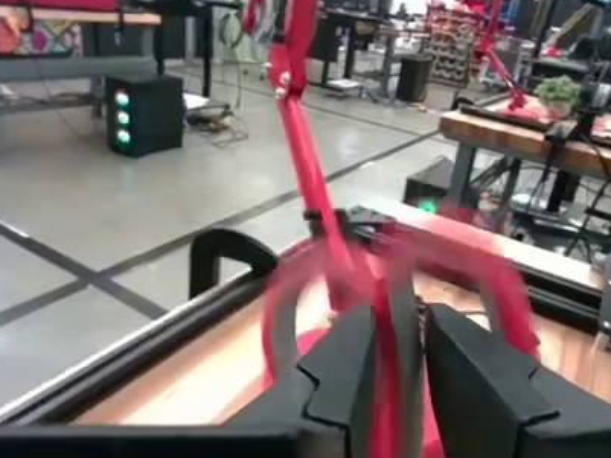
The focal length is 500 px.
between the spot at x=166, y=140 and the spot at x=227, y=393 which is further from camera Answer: the spot at x=166, y=140
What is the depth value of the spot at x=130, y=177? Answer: 3.07 m
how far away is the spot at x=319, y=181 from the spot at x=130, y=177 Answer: 2.91 m
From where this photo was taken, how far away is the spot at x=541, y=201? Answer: 2.56 m
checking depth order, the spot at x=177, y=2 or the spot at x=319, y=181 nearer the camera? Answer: the spot at x=319, y=181
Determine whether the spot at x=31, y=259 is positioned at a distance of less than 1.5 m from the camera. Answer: no
